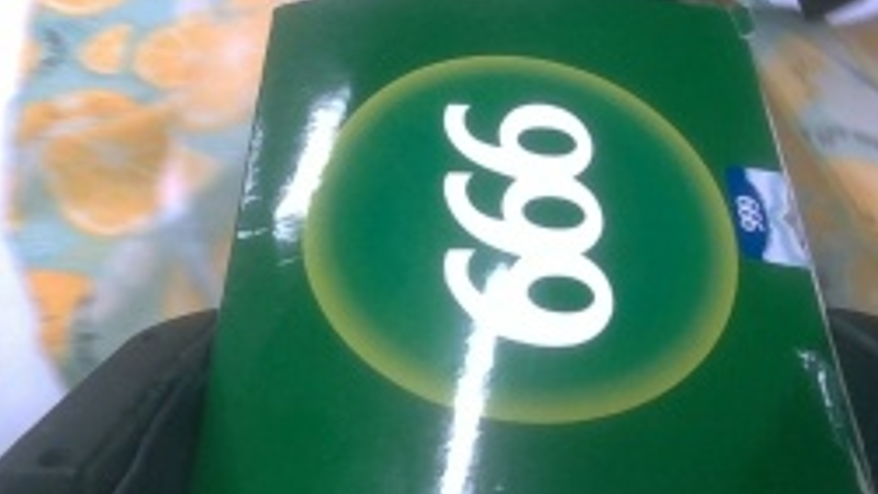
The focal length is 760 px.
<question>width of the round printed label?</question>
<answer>About 47 mm.</answer>
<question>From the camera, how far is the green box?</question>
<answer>About 73 mm.</answer>
